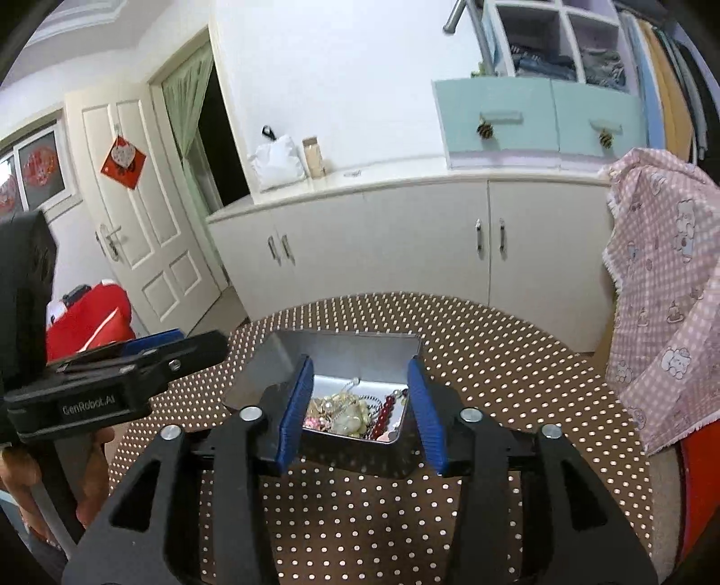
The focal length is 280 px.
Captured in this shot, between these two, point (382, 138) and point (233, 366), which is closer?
point (233, 366)

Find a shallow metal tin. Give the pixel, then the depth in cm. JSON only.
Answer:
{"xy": [347, 349], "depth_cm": 23.8}

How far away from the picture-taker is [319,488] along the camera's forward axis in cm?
17.8

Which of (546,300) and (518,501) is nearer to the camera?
(518,501)

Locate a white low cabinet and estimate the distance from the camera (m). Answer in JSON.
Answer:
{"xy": [405, 243], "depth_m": 0.854}

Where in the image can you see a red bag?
[90, 320]

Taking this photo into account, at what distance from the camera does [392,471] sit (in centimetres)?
16.8

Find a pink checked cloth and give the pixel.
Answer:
(666, 288)

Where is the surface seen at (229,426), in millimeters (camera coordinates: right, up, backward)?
(-38, -38, -69)

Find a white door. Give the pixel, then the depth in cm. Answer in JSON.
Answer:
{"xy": [135, 216], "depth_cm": 133.4}

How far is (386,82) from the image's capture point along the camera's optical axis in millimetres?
923

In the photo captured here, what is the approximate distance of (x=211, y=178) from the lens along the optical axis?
6.742ft

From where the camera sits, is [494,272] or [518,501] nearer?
[518,501]

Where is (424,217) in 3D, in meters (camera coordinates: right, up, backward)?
(0.193, 0.228, -0.785)

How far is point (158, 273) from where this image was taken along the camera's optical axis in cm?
154.8

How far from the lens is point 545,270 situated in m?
0.724

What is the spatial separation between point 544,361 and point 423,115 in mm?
1101

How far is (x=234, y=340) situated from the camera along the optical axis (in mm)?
371

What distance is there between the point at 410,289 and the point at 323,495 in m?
0.813

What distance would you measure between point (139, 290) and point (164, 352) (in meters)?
1.821

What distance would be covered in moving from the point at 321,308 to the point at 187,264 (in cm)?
191.3

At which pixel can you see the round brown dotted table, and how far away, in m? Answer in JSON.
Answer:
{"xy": [495, 383], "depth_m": 0.223}

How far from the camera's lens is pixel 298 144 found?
3.999 ft
